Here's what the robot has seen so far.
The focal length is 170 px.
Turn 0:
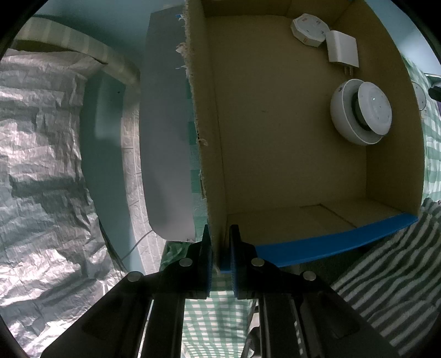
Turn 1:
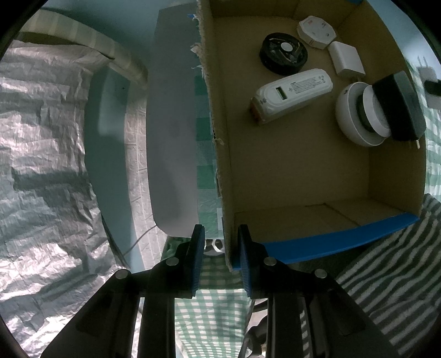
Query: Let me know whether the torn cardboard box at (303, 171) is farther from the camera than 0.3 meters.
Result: no
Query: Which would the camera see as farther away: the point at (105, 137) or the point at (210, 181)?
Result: the point at (105, 137)
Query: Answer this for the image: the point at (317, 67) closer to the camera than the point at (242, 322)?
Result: yes
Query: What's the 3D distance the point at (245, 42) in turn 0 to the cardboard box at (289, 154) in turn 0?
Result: 0.159 meters
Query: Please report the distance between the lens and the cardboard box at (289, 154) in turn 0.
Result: 0.182 meters
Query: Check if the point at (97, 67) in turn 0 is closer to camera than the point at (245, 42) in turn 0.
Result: no
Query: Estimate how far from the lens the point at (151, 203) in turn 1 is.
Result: 0.220 meters
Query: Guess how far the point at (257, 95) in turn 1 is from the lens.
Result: 0.131 meters
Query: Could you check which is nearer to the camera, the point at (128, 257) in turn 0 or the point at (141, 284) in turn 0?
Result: the point at (141, 284) in turn 0
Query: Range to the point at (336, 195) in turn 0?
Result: 0.184 meters
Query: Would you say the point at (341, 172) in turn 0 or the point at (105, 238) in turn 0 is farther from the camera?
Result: the point at (105, 238) in turn 0
